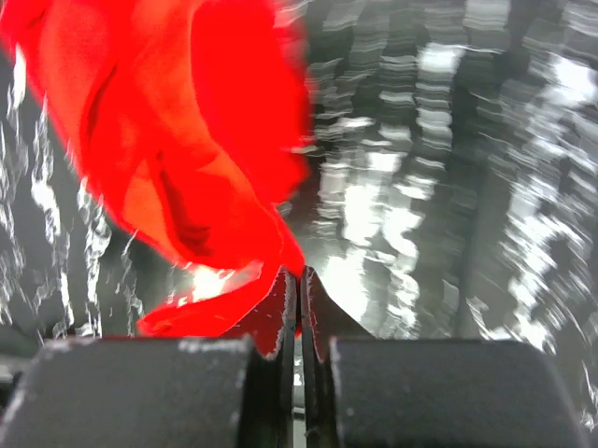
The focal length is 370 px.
What's the length of the vector from the point at column 249, row 175 to the point at column 19, row 96, in inches? Round it. Reply in plain English.
Answer:
Roughly 10 inches in a straight line.
I want to know how far the point at column 19, row 96 is from the camera. Give it in inches. Round it. Reply in plain English.
Answer:
The depth is 15 inches.
What's the camera depth reading for the point at column 39, row 211, in inches? Round it. Reply in plain English.
Answer:
Looks like 16 inches.
How far back from the lens is the point at column 428, row 188, in inches? Round it. Reply in plain English.
Answer:
It's about 14 inches away.
What is the Euclidean distance between the point at column 405, row 182 and the point at column 39, row 211, in inches? Round it. Reply in plain English.
Answer:
Somewhere around 15 inches.
I want to know how far the point at column 405, row 182 is from the camera. Give it in inches. Round it. Reply in plain English.
Answer:
Maybe 14 inches.
Depth reading at the point at column 247, row 260, in inches? Round it. Reply in plain English.
Answer:
14 inches, roughly.
